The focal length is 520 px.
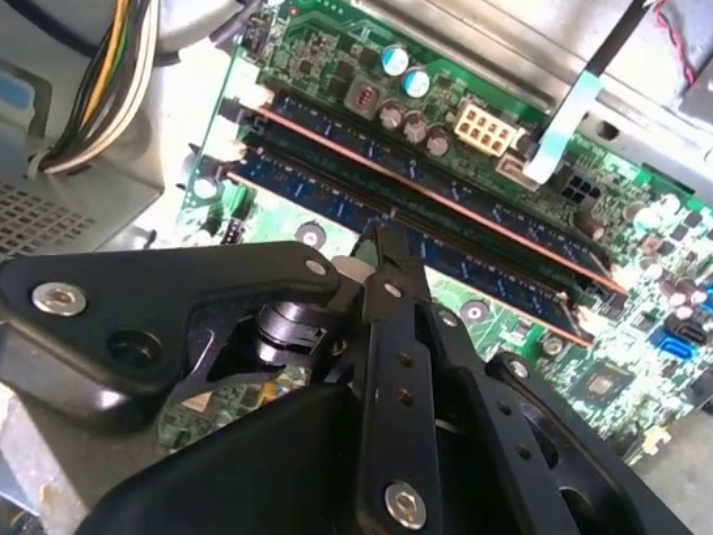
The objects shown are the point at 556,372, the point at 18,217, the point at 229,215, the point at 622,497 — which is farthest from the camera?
the point at 556,372

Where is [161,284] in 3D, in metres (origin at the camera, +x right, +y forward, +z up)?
(-0.031, 0.083, -0.003)

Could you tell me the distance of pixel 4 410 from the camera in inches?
2.66

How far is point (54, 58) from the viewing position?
0.186m

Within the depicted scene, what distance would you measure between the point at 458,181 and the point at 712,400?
0.157 meters

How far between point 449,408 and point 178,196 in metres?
0.151

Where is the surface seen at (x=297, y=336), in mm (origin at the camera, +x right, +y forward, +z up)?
(-12, 108, -14)

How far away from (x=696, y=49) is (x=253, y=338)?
18.5 cm

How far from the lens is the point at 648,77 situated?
0.610 ft

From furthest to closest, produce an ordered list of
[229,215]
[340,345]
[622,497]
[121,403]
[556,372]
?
[556,372] > [229,215] > [340,345] > [622,497] > [121,403]

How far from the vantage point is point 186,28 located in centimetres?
17.9

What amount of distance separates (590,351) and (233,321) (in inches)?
7.07

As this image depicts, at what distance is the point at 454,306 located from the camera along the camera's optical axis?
0.704 ft

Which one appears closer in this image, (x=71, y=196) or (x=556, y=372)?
(x=71, y=196)

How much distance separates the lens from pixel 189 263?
0.298 feet

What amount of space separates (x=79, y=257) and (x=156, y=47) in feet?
0.425

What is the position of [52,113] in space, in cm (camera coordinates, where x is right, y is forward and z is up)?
(-11.2, 19.4, 5.7)

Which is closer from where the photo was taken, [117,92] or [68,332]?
[68,332]

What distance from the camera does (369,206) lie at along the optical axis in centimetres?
18.4

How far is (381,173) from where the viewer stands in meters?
0.187

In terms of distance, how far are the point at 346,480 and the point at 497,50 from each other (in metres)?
0.163

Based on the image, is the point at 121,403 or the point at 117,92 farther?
the point at 117,92

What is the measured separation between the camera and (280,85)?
17.7cm
